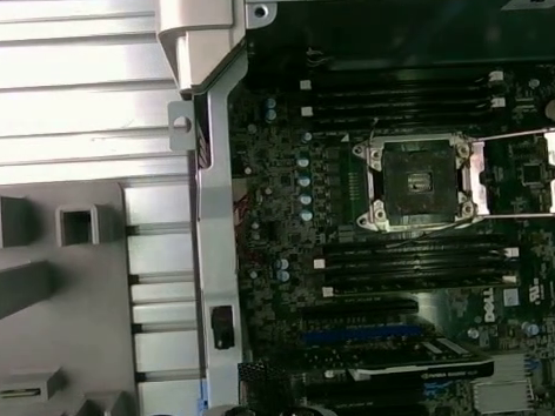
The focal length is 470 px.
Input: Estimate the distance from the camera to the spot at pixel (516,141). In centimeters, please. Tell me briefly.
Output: The depth of the spot at pixel (516,141) is 38.6 centimetres.
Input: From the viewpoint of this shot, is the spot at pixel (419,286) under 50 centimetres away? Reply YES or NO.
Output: YES
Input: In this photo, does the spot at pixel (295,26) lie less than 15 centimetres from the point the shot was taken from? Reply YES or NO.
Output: NO
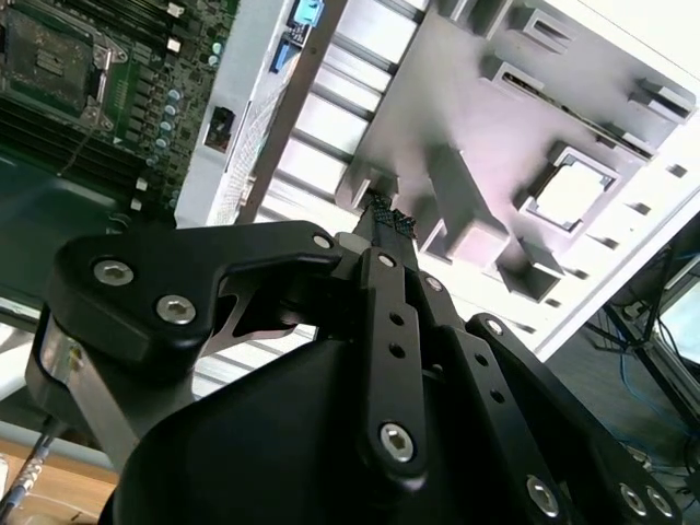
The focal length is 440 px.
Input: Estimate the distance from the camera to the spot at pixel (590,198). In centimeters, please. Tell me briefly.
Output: The depth of the spot at pixel (590,198) is 35.7 centimetres.
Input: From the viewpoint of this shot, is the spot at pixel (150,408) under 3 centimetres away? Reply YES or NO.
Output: NO
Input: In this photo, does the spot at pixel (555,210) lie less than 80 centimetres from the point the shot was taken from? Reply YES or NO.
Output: YES
